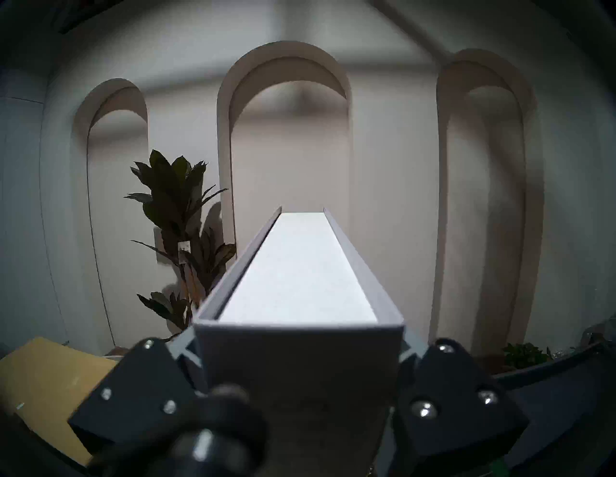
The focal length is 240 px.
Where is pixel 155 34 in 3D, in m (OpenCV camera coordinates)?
(-1.008, -1.391, 1.264)

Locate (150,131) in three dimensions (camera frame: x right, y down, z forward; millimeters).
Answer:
(-976, -676, 1365)

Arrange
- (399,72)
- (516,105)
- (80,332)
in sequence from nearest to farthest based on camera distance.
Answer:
(399,72) < (516,105) < (80,332)

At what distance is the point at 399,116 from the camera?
1.250 m

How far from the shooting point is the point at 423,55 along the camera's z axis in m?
1.181

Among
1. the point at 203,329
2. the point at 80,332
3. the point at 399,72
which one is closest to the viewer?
the point at 203,329

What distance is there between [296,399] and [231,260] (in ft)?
5.286

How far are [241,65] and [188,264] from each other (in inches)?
49.70

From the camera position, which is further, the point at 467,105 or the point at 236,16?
the point at 467,105

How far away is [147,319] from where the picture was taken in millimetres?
1787

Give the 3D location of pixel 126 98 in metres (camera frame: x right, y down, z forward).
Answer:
(-1.352, -1.064, 1.526)

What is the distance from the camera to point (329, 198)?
152.7cm

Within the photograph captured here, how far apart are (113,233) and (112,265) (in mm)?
272

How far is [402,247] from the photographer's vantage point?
1.358 m

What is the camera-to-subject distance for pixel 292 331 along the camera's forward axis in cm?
6.2

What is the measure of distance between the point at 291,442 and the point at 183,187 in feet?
4.256

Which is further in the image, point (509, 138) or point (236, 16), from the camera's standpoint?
point (509, 138)

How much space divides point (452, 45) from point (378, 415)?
186.5 cm

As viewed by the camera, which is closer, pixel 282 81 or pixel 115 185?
pixel 282 81

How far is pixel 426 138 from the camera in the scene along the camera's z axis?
1.256 metres

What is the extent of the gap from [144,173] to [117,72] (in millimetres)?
1052

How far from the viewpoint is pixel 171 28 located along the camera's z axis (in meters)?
1.253

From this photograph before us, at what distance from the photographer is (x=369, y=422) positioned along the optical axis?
0.223ft
